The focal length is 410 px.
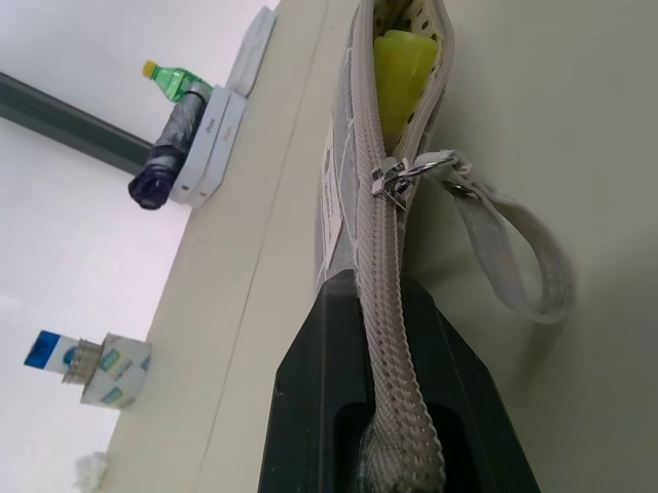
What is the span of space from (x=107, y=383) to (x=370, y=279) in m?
0.534

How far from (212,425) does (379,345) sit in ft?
0.866

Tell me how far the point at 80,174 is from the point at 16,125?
15.0 cm

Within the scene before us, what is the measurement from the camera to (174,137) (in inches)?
22.95

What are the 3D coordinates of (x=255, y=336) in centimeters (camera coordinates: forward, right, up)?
(27.9, -5.0, -6.1)

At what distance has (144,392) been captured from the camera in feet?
1.602

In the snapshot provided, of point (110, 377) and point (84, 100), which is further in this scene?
point (84, 100)

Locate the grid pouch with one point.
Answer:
(339, 196)

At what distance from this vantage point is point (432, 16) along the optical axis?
0.122m

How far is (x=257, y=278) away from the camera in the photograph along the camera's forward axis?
0.318 m

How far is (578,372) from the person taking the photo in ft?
0.295

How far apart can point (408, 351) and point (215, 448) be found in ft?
0.817

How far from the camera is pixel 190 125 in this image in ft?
1.979

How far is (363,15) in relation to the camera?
11.1cm

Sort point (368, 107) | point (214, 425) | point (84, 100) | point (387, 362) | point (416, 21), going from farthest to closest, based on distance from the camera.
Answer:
1. point (84, 100)
2. point (214, 425)
3. point (416, 21)
4. point (368, 107)
5. point (387, 362)

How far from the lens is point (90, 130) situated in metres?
0.864

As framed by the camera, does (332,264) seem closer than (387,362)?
No

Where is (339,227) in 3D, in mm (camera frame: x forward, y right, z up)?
(96, 3, 5)

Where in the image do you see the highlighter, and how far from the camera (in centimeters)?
(403, 72), 11.4 centimeters
